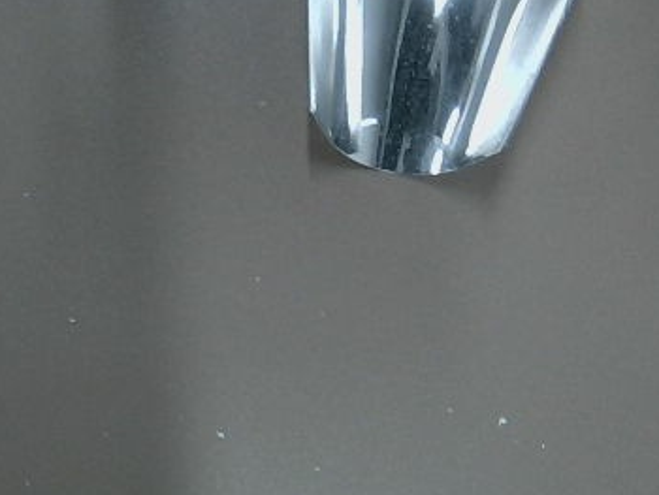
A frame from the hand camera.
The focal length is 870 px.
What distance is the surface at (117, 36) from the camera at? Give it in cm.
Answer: 31.1 cm
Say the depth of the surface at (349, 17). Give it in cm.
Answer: 29.5 cm
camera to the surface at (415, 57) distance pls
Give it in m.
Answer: 0.299 m
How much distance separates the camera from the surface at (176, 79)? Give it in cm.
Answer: 31.3 cm
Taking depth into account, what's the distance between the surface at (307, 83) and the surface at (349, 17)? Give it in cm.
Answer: 3.1 cm
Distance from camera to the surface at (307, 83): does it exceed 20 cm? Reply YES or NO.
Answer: YES
